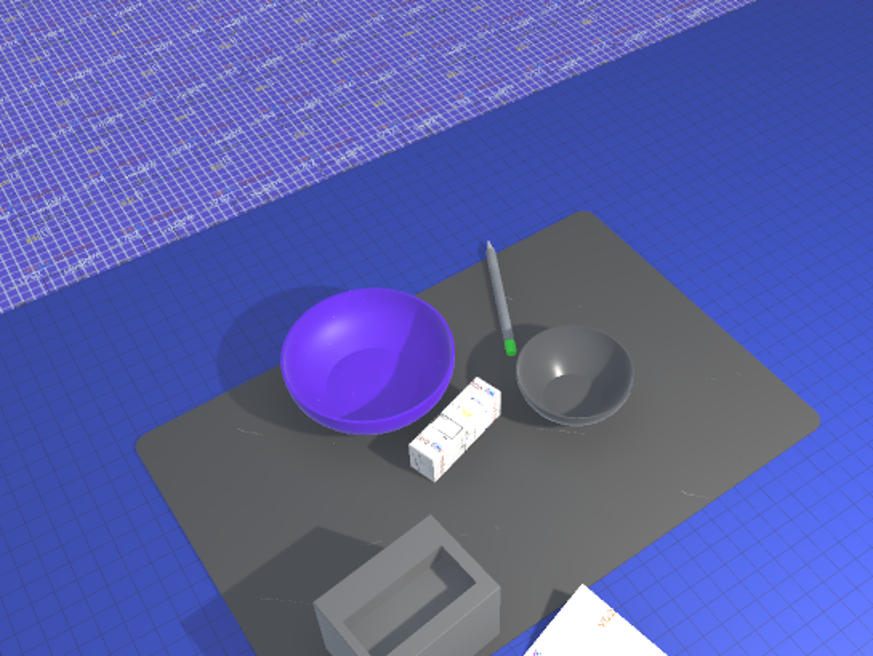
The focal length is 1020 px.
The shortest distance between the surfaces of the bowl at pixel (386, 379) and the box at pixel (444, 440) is 1 cm.
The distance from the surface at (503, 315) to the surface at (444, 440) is 16 cm.
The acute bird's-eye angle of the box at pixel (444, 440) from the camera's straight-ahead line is 42 deg.
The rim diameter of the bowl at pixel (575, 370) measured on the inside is 9 cm.
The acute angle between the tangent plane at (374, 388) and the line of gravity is 90 deg.
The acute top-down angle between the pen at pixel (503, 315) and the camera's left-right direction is 83 deg.
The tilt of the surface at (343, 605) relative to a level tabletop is 0 deg.
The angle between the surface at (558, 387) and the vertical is 89 deg.
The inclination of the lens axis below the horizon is 50 deg.
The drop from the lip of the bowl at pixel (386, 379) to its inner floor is 4 cm.
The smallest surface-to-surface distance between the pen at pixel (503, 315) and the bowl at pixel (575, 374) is 3 cm.
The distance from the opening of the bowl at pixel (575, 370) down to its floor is 4 cm.
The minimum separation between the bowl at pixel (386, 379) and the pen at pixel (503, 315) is 5 cm.
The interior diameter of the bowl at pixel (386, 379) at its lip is 14 cm.
